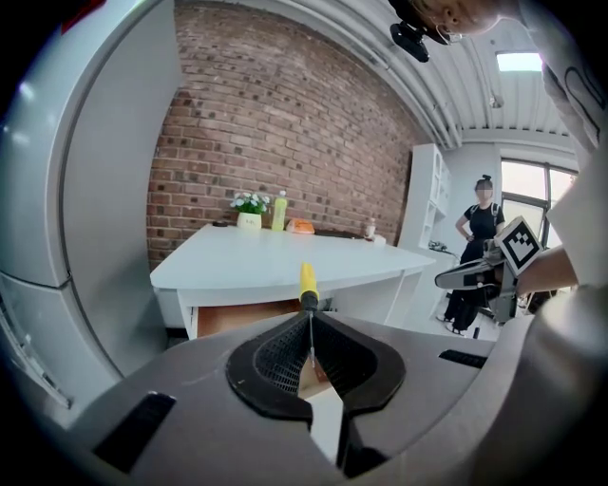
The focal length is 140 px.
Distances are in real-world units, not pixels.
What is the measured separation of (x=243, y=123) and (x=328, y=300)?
4.250ft

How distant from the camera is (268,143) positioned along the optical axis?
0.70 meters

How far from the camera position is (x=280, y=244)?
51.0 cm

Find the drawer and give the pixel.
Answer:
[250, 316]

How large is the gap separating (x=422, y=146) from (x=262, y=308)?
202.6 cm

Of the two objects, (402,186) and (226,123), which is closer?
(226,123)

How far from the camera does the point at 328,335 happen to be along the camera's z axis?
84mm

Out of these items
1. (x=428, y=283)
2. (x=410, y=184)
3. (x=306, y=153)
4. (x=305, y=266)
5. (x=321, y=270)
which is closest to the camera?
(x=305, y=266)

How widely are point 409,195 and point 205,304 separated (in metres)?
1.85

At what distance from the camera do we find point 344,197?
104.2 cm

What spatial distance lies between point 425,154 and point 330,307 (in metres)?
1.82

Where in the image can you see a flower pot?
(247, 217)

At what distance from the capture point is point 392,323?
0.90m

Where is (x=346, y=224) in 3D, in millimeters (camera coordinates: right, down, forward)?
(311, -140, 1116)

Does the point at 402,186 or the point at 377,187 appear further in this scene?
the point at 402,186

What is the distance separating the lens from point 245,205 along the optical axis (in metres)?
0.65

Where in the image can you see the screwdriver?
(307,284)

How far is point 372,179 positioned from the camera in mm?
1140

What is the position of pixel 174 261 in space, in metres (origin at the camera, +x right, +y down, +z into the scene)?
(-0.256, 0.038, 0.218)

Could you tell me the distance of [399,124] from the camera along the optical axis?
1.15m

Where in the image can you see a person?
(482, 238)
